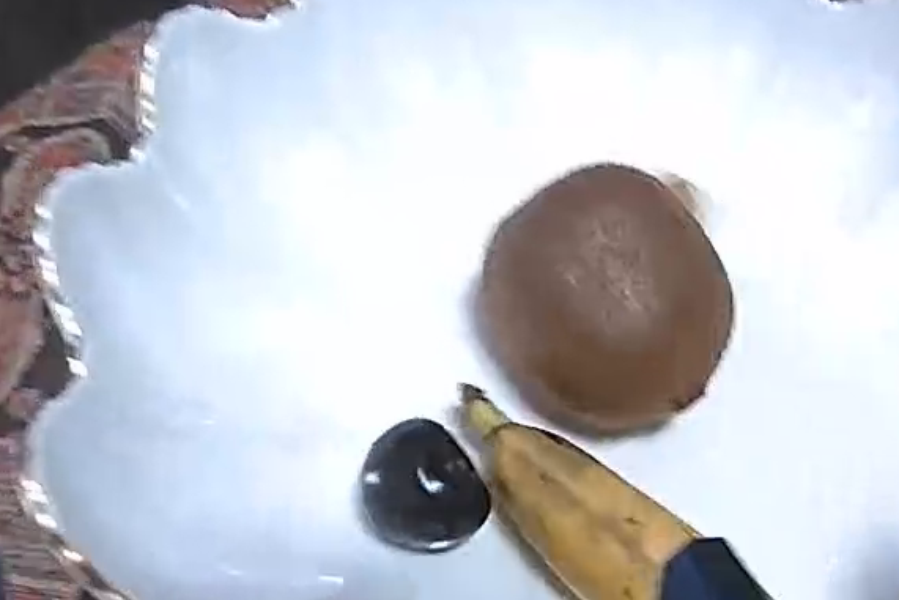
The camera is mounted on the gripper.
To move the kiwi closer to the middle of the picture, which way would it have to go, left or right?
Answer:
left
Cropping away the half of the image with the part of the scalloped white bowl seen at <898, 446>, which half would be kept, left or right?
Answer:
left
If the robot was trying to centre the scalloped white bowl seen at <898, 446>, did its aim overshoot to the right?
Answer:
no
